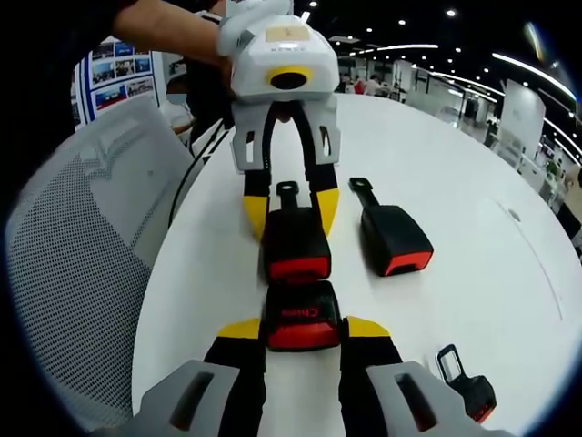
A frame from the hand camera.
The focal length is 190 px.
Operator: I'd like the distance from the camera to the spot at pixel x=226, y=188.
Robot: It's about 26.2 centimeters away.
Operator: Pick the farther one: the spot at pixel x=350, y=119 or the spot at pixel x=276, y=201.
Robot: The spot at pixel x=350, y=119 is further away.
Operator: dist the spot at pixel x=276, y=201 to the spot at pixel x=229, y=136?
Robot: About 32.5 centimeters, straight-line.
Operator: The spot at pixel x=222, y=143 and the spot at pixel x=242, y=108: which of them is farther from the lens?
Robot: The spot at pixel x=222, y=143 is further.
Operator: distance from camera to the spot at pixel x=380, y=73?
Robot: The depth is 360.5 centimeters.
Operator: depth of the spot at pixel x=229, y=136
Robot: Estimated at 44.3 centimeters.
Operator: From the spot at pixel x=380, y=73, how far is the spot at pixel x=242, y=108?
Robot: I'd say 571.1 centimeters.
